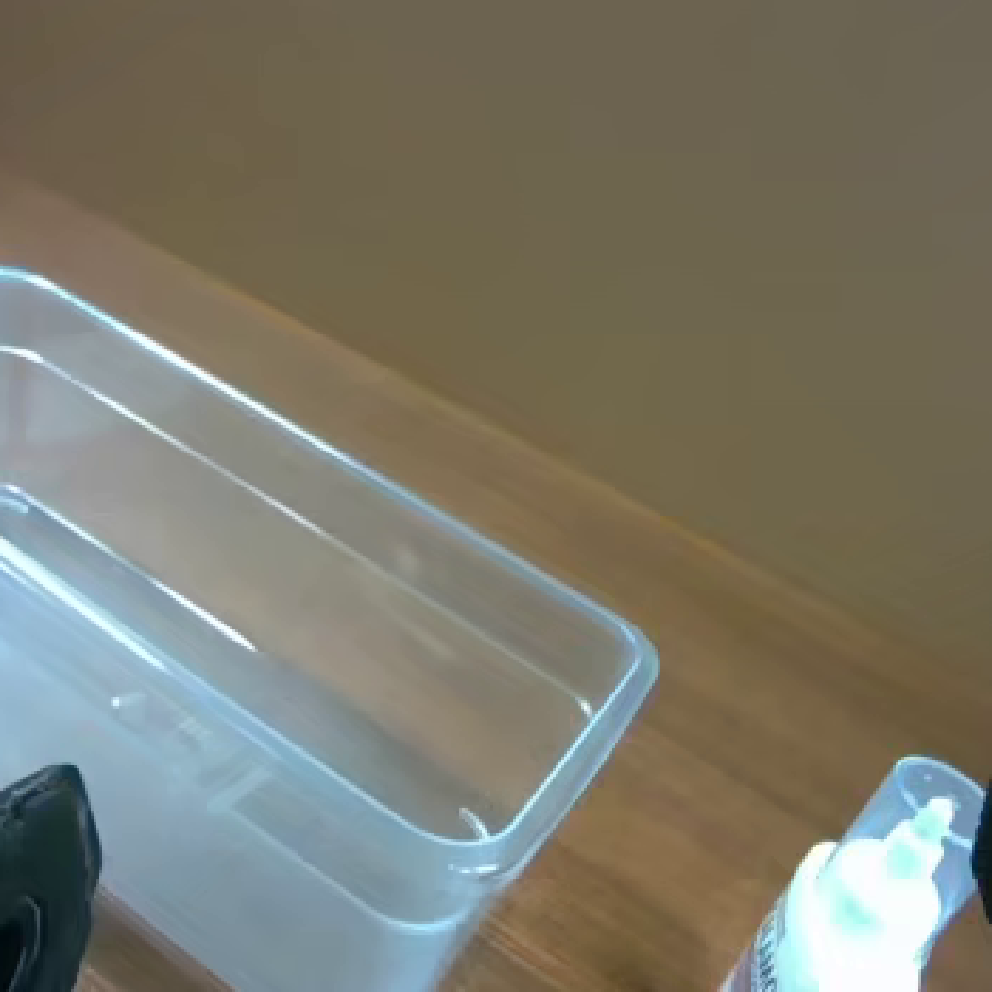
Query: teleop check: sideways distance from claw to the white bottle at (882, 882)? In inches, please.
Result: 3.0 inches right
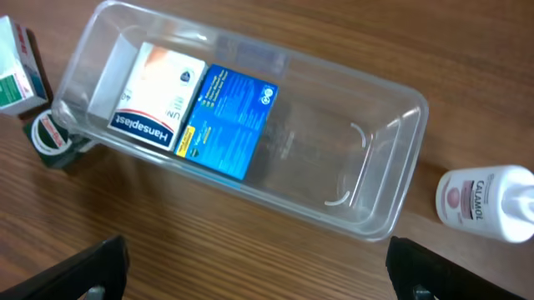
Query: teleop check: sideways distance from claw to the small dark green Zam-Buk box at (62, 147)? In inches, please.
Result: 9.4 inches left
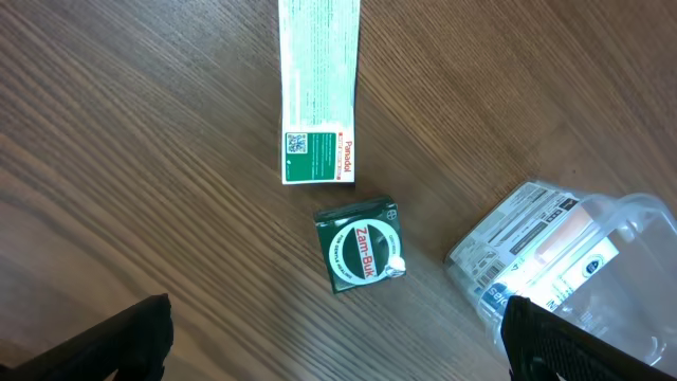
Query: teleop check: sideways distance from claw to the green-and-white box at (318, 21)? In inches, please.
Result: 0.5 inches left
